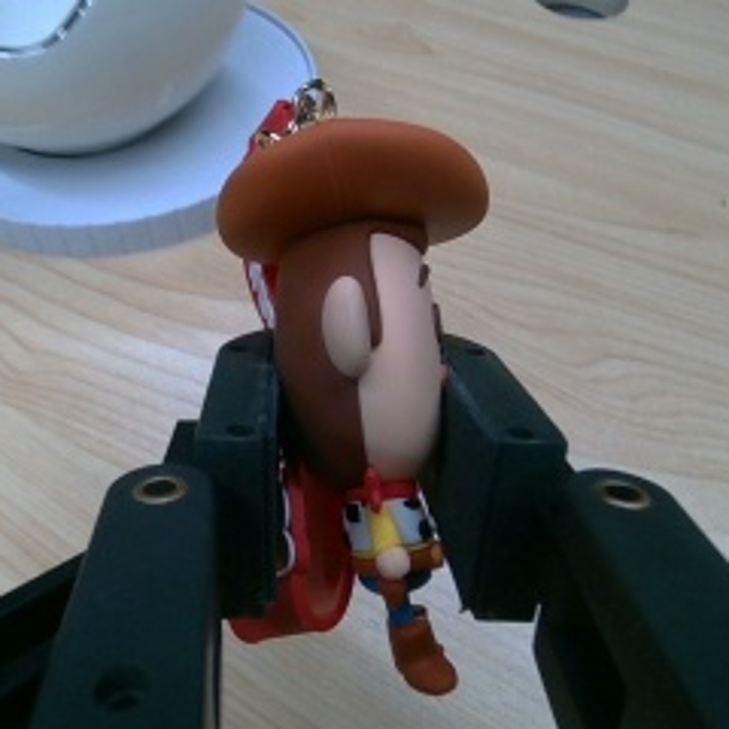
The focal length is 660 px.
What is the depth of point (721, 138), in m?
0.273
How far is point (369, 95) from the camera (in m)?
0.289
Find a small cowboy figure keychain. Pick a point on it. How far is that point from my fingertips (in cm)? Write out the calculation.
Where the fingertips would meet: at (348, 402), depth: about 11.2 cm
Small cowboy figure keychain: at (353, 189), depth: about 8.8 cm
Forward = object depth - fingertip depth = 8.8 - 11.2 = -2.4 cm
Right of the fingertips: about -0.1 cm
Down from the fingertips: about -3.0 cm
Distance = sqrt(forward^2 + right^2 + down^2) = sqrt((-2.4)^2 + (-0.1)^2 + (-3.0)^2) = 3.8 cm
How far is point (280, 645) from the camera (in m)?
0.162
